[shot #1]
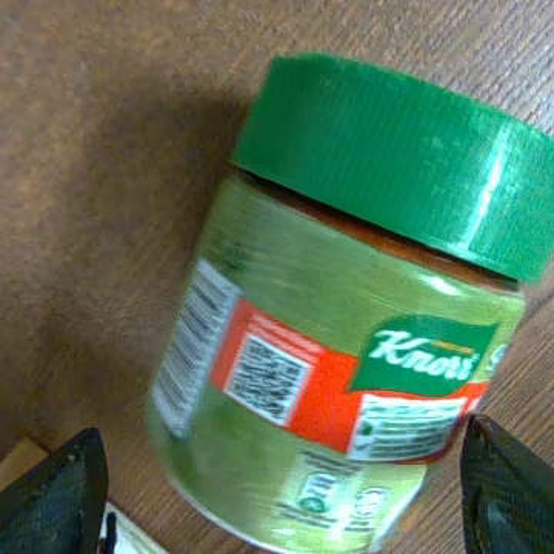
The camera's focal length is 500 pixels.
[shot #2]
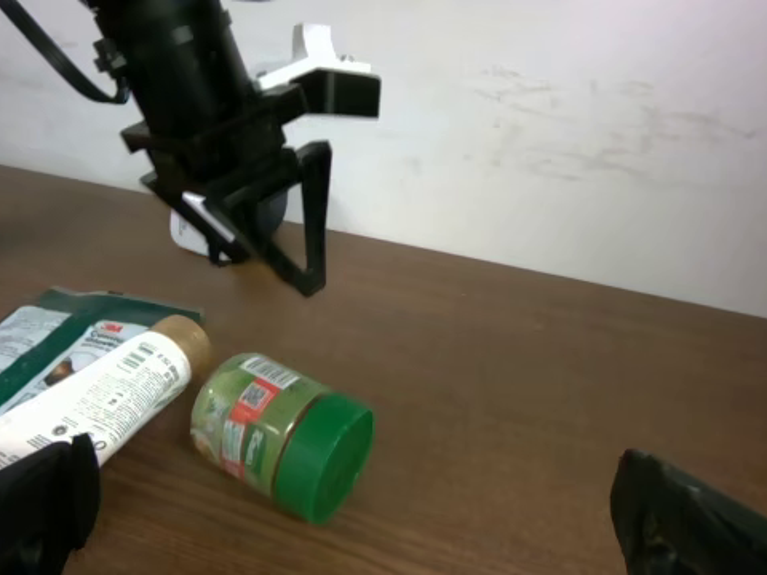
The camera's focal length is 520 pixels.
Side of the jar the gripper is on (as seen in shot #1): left
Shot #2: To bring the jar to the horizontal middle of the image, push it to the right.
